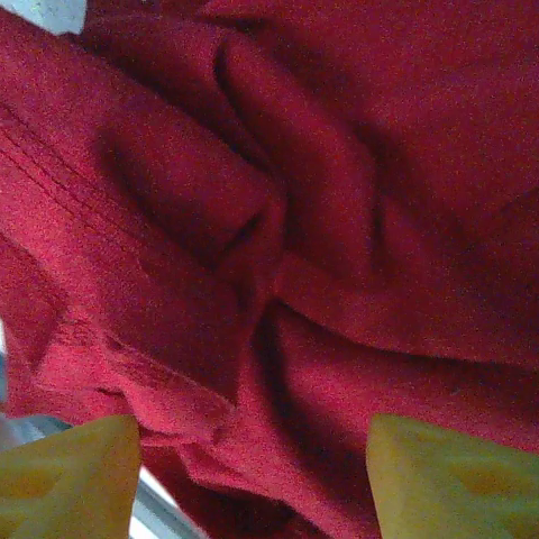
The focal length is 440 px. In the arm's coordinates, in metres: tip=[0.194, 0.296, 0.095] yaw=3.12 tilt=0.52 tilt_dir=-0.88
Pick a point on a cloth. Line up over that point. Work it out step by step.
Cloth: pixel (332, 247)
Spot straight below the gripper: (304, 374)
Offset right in the image ≈ 0.008 m
Offset up in the image ≈ 0.039 m
Image right, in the arm's axes = (cos(yaw), sin(yaw)) = (cos(3.12), sin(3.12)) = (-1.000, 0.022)
Image up, in the arm's axes = (-sin(yaw), cos(yaw)) = (-0.022, -1.000)
Move = offset right * image right + offset up * image up = 0.008 * (-1.000, 0.022) + 0.039 * (-0.022, -1.000) = (-0.009, -0.039) m
Target = tip + move = (0.194, 0.296) + (-0.009, -0.039) = (0.185, 0.257) m
Distance to move = sqrt((-0.009)^2 + (-0.039)^2) = 0.040 m
Lined up before the move (within 0.02 m)? 0.040 >= 0.02, so no
